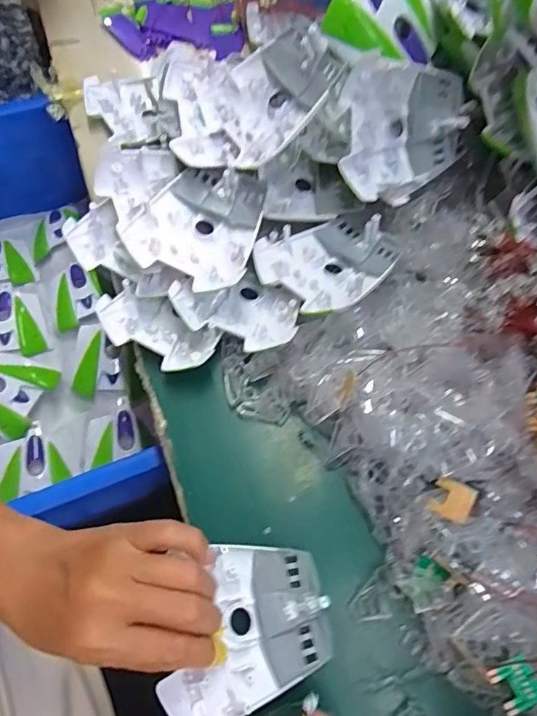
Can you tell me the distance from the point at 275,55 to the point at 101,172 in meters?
0.17

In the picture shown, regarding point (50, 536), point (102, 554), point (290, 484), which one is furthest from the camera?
point (290, 484)

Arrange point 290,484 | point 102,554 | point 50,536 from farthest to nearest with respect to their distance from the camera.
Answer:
1. point 290,484
2. point 50,536
3. point 102,554

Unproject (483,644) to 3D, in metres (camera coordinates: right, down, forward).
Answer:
(0.133, 0.177, 0.295)

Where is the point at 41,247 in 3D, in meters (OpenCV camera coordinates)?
(-0.317, -0.154, 0.667)

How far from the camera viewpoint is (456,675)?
301 mm

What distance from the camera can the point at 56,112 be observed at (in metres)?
0.51

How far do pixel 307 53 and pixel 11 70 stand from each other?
0.52m

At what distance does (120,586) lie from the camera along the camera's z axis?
248mm

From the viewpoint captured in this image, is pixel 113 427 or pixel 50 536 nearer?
pixel 50 536

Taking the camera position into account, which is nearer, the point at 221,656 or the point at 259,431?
the point at 221,656

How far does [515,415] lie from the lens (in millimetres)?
315

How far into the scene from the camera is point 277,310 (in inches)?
15.42

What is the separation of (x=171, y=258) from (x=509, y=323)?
0.25 meters

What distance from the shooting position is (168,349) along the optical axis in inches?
15.17

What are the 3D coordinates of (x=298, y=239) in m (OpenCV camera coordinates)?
(0.026, -0.102, 0.411)

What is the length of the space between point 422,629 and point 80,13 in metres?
0.72

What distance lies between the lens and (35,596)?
261 mm

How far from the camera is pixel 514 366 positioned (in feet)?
1.03

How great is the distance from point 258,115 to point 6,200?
470mm

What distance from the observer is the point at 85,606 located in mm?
241

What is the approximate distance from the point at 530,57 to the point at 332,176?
0.17 m

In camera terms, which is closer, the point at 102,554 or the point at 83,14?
the point at 102,554
